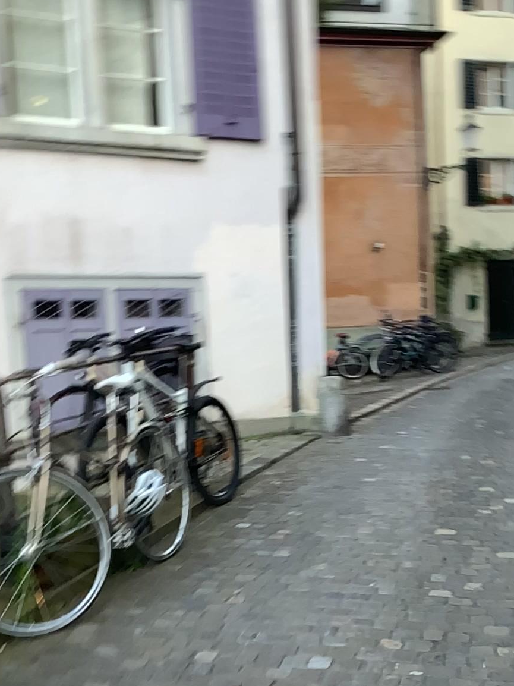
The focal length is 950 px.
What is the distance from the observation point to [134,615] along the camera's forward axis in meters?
3.91

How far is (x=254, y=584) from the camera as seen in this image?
426 cm

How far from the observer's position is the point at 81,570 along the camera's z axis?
4.35 meters

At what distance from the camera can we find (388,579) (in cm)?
416

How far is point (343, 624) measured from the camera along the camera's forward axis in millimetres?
3669

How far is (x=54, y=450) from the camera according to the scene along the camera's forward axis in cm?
451

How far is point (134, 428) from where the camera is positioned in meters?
4.70
